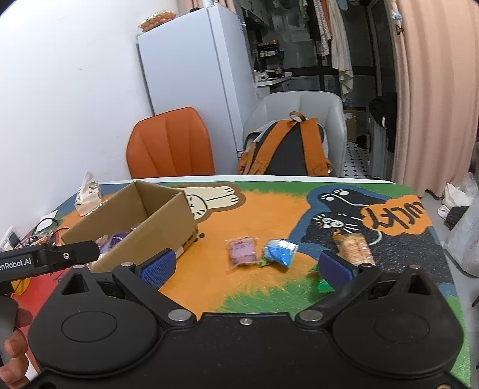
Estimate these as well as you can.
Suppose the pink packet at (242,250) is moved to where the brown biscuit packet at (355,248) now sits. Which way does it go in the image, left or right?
right

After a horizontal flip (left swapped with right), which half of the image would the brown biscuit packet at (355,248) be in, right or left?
left

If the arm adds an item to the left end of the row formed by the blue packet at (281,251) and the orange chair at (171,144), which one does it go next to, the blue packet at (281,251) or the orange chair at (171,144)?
the orange chair

